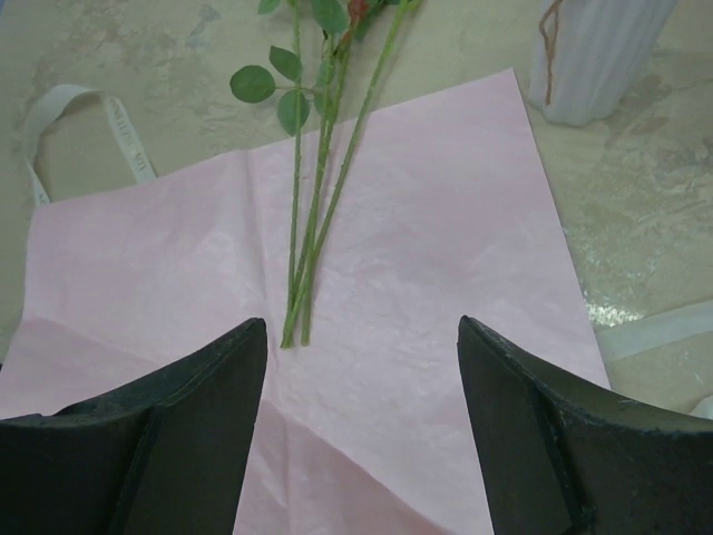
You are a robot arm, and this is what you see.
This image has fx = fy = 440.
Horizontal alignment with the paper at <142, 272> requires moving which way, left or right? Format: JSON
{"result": "left"}
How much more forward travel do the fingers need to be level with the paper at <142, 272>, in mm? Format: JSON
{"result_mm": 222}
